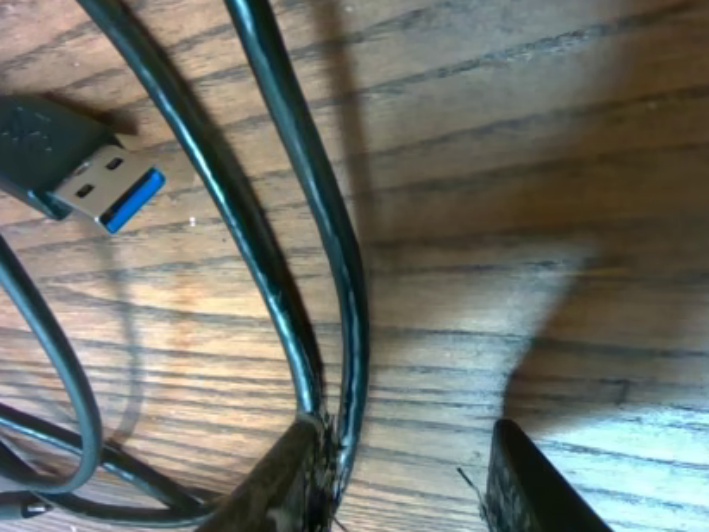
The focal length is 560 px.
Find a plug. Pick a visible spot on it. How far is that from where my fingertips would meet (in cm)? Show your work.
Where the fingertips would meet: at (418, 446), depth: about 9.5 cm
Plug: at (47, 154), depth: about 9.4 cm
Forward = object depth - fingertip depth = 9.4 - 9.5 = -0.1 cm
Right of the fingertips: about -6.3 cm
Down from the fingertips: about -4.9 cm
Straight-line distance = sqrt(forward^2 + right^2 + down^2) = sqrt((-0.1)^2 + (-6.3)^2 + (-4.9)^2) = 8.0 cm
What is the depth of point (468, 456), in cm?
10.6
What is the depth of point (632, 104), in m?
0.068
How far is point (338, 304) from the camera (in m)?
0.099
